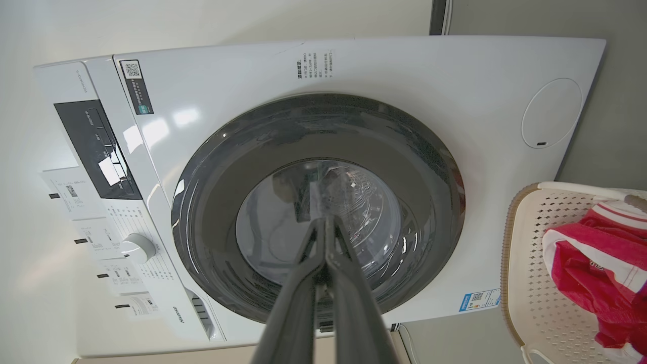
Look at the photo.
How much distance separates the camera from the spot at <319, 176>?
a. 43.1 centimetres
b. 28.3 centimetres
a
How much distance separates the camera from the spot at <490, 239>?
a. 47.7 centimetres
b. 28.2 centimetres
a
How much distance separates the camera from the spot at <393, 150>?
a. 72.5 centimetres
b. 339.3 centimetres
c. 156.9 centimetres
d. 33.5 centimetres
d
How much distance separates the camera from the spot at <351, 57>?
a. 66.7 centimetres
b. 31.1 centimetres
b
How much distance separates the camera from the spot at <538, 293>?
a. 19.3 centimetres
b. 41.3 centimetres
b
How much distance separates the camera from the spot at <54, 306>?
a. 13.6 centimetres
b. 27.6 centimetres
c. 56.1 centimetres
c
